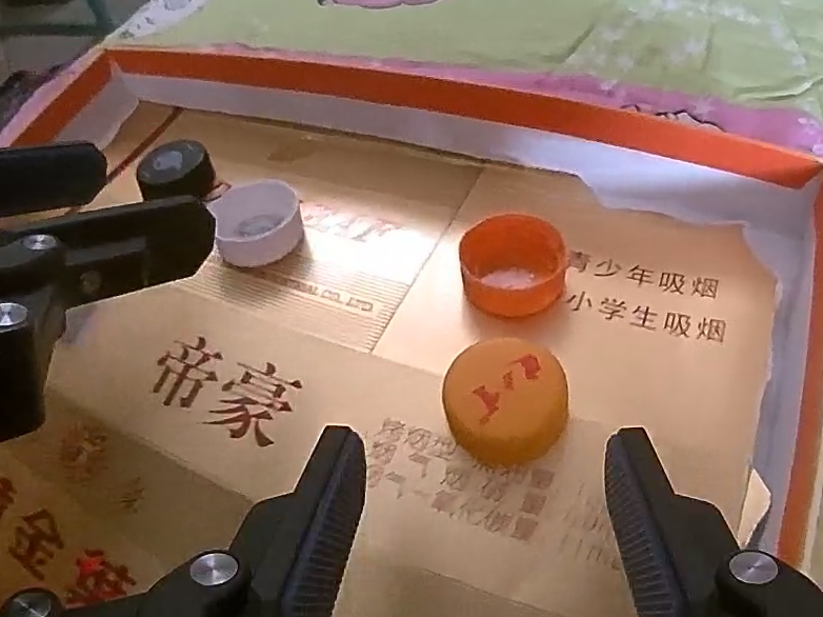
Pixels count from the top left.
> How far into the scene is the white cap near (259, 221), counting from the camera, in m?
0.197 meters
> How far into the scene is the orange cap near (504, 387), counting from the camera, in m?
0.151 meters
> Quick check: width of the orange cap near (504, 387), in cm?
2.9 centimeters
